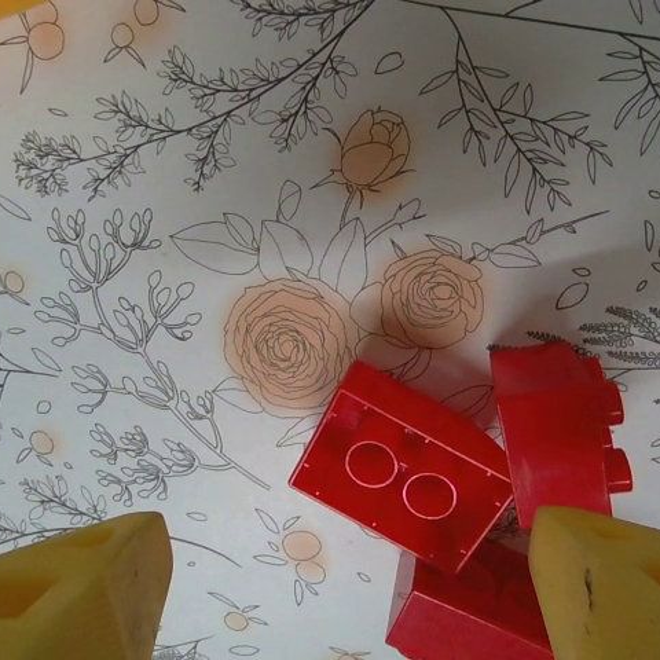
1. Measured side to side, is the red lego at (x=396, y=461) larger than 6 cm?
no
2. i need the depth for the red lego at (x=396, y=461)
13.0 cm
